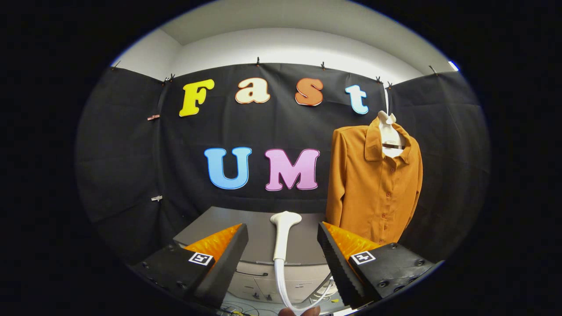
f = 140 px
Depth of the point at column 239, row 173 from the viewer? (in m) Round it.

0.88 m.

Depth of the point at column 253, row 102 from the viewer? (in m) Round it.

0.82 m.

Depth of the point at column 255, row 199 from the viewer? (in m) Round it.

0.91 m.

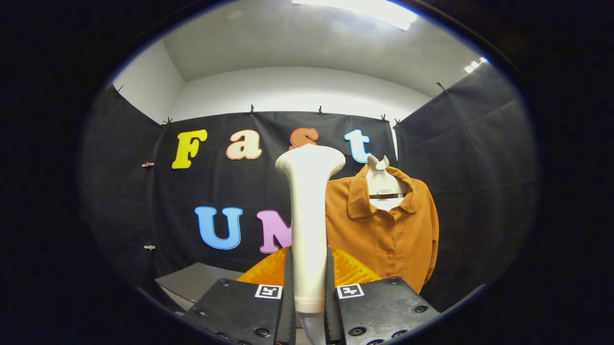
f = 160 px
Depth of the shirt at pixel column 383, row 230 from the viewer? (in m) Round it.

0.34 m.

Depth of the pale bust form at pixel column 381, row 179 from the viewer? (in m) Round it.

0.41 m.

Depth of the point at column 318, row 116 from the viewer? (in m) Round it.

1.06 m.

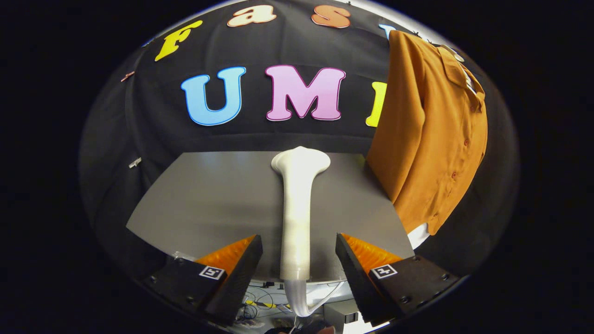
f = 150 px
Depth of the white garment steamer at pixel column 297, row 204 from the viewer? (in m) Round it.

0.20 m.

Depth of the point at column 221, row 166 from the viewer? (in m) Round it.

0.32 m.

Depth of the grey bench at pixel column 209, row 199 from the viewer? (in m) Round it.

0.23 m.

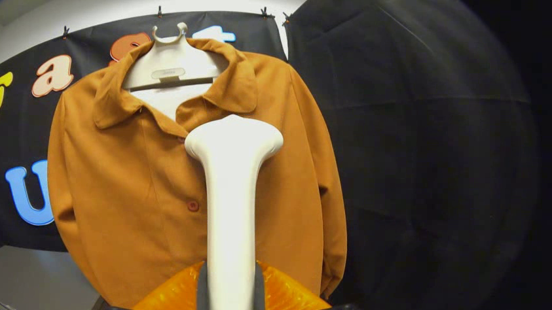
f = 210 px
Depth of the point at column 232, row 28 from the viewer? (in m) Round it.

0.90 m.

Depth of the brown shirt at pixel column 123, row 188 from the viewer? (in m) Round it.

0.21 m.

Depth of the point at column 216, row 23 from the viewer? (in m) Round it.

0.86 m.

